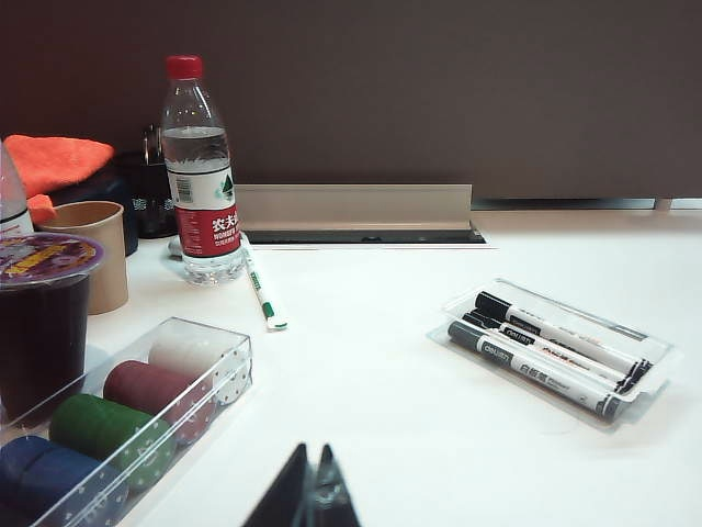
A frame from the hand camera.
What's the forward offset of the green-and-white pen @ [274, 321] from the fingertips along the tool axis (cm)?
31.0
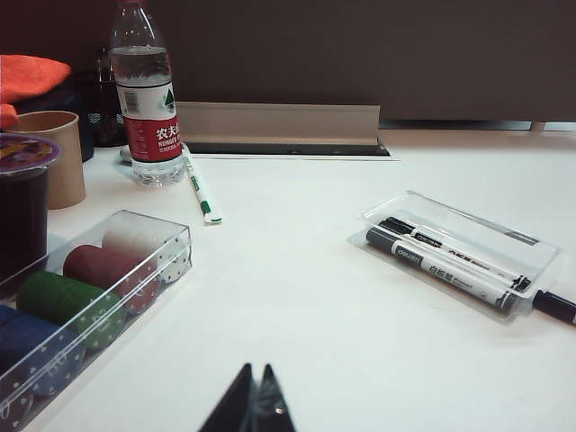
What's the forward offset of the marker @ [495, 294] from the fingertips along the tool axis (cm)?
20.0
